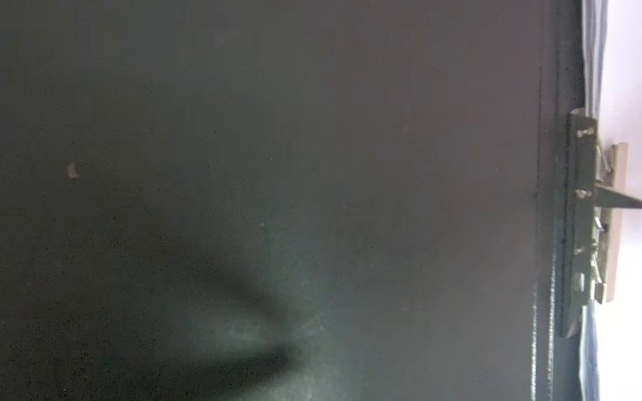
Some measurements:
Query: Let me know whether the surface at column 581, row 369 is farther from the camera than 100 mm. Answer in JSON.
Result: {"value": true}
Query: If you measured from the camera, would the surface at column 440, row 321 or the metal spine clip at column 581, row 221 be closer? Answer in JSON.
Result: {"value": "surface at column 440, row 321"}
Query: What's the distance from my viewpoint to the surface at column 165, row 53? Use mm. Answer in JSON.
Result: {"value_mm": 91}
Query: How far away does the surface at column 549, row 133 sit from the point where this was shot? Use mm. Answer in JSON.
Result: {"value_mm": 179}
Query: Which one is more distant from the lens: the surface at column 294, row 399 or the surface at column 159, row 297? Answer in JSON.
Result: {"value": "surface at column 294, row 399"}
